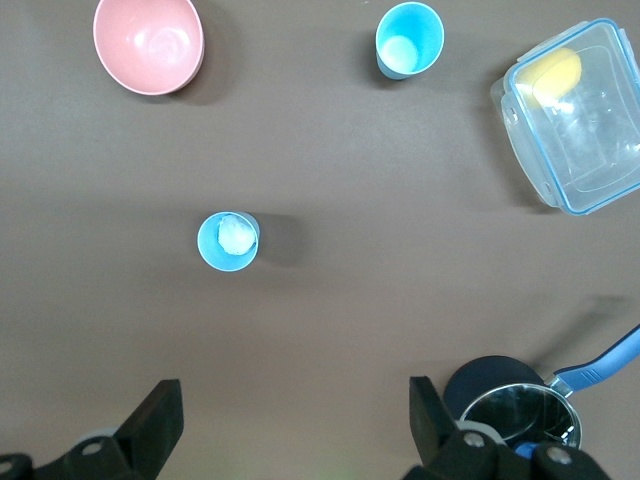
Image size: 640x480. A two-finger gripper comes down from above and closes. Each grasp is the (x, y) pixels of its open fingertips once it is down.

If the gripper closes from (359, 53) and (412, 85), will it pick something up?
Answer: No

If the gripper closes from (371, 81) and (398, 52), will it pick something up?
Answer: Yes

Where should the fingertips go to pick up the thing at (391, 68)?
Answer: [[377, 75], [392, 58]]

